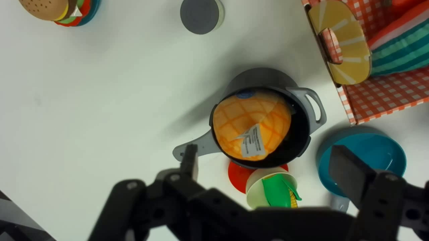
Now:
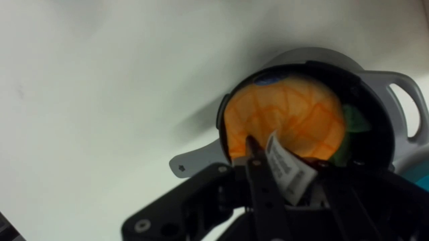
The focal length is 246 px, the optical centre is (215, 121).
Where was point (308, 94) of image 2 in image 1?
[257, 102]
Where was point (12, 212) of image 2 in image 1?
[24, 202]
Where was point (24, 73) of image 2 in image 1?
[41, 85]
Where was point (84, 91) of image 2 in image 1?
[95, 98]
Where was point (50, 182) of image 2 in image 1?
[62, 173]
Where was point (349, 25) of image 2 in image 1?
[285, 52]
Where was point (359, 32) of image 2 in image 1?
[292, 57]
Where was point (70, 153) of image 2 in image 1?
[81, 148]
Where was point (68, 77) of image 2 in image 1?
[81, 88]
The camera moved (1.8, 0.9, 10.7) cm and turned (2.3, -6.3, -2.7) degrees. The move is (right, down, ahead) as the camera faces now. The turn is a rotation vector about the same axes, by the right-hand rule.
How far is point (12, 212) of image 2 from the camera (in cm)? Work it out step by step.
Same point in image 1: (24, 202)
Lens distortion: small
Corrected for the turn = (24, 202) rotated by (-2.3, 6.3, 2.7) degrees = (59, 199)
Shift in x = 59 - 12 = 47 px
Pixels from centre = 59 - 215 = -156 px
Depth = (focal length * move right - pixels from centre * move ahead) / shift = (246 * 1.8 - (-156) * 10.7) / 47 = (442.8 - (-1669.2)) / 47 = 2112 / 47 = 44.9 cm
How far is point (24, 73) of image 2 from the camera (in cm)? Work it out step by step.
Same point in image 1: (41, 85)
Lens distortion: small
Corrected for the turn = (41, 85) rotated by (-2.3, 6.3, 2.7) degrees = (81, 90)
Shift in x = 81 - 24 = 57 px
Pixels from centre = 81 - 215 = -134 px
Depth = (focal length * move right - pixels from centre * move ahead) / shift = (246 * 1.8 - (-134) * 10.7) / 57 = (442.8 - (-1433.8)) / 57 = 1876.6 / 57 = 32.9 cm
